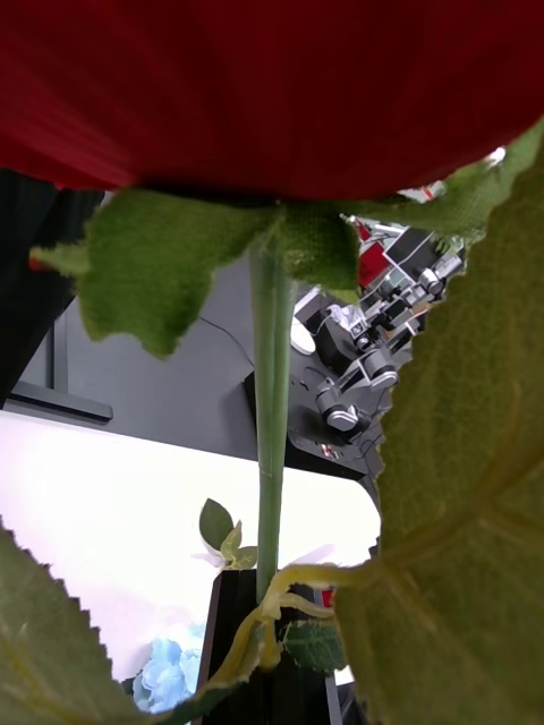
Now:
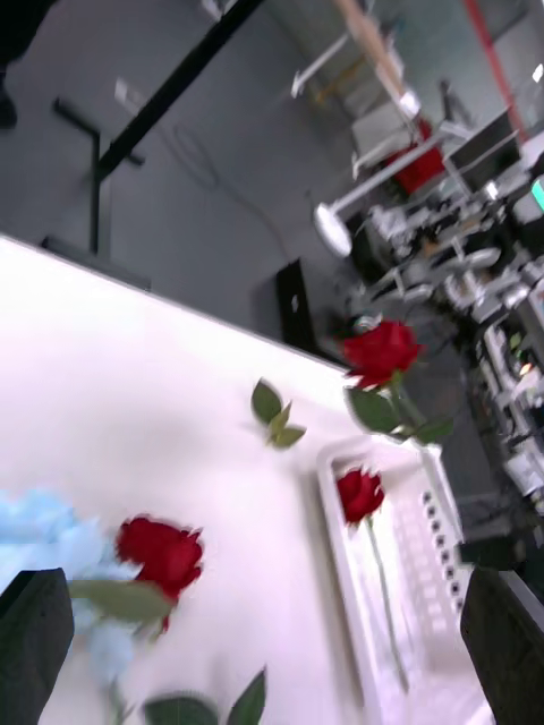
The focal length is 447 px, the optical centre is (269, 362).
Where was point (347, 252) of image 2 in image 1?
[312, 349]
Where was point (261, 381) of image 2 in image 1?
[207, 502]
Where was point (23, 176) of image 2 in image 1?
out of view
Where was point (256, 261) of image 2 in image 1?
[222, 371]
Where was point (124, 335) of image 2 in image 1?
[37, 476]
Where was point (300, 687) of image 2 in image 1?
out of view
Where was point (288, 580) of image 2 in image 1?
out of view
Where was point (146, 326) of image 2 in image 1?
[66, 461]
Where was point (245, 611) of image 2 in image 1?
out of view
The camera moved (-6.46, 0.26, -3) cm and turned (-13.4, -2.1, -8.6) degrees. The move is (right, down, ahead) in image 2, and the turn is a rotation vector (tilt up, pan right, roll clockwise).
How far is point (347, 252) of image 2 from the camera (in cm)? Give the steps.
Match in image 1: (312, 349)
Lens distortion: small
Without the rotation = (312, 349) rotated by (13.4, 2.1, 8.6) degrees = (340, 250)
Shift in x = 340 - 347 = -7 px, too small to triangulate
Depth ≈ 364.1 cm
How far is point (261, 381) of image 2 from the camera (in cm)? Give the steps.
Match in image 1: (207, 502)
Lens distortion: small
Without the rotation = (207, 502) rotated by (13.4, 2.1, 8.6) degrees = (214, 384)
Shift in x = 214 - 261 = -47 px
Pixels from centre = 214 - 269 = -55 px
Depth = (focal length · move right - pixels from centre · move ahead) / shift = (447 · (-6.46) - (-55) · (-3)) / (-47) = (-2887.62 - 165) / (-47) = -3052.62 / (-47) = 64.9 cm
